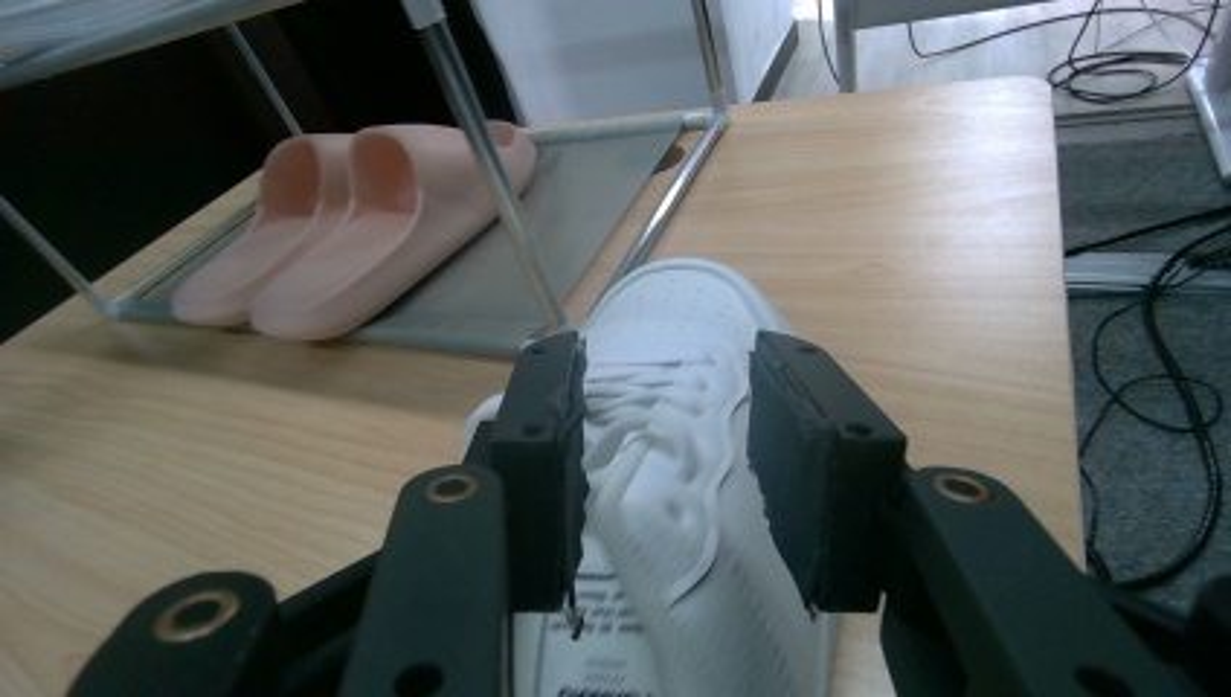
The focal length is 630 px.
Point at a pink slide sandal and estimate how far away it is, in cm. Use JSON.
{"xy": [306, 178], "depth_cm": 50.3}
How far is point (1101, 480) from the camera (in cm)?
83.0
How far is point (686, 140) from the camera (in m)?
0.473
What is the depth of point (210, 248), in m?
0.597
